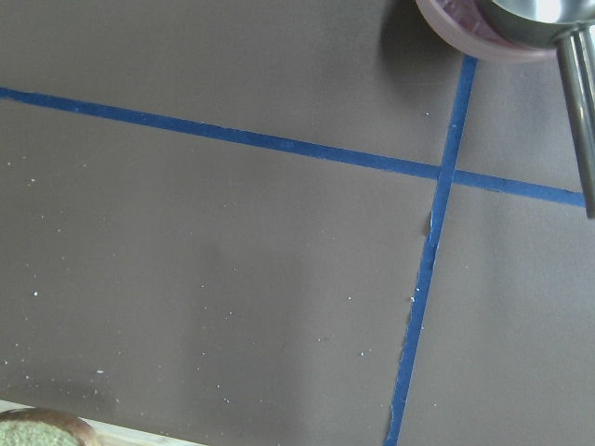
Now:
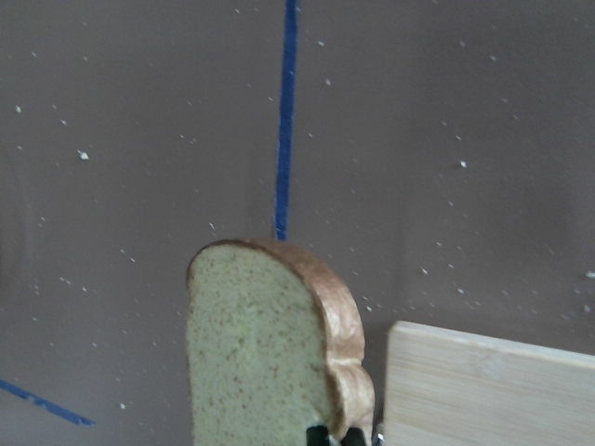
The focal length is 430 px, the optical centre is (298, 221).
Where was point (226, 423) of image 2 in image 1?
out of view
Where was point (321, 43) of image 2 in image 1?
out of view
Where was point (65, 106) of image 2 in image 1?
out of view
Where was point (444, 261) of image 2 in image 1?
[19, 357]
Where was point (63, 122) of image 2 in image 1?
out of view
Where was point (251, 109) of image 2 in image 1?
out of view
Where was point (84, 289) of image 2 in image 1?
out of view
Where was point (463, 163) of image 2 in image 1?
[35, 293]
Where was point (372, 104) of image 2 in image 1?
out of view
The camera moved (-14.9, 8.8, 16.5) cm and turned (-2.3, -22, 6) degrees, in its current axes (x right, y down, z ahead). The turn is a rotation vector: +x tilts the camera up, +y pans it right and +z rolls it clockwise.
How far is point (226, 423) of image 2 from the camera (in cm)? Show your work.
Match in image 1: out of view, so can't triangulate
Depth by eye ≈ 17.2 cm
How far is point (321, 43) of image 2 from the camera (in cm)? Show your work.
Match in image 1: out of view, so can't triangulate
Depth by eye ≈ 26.2 cm
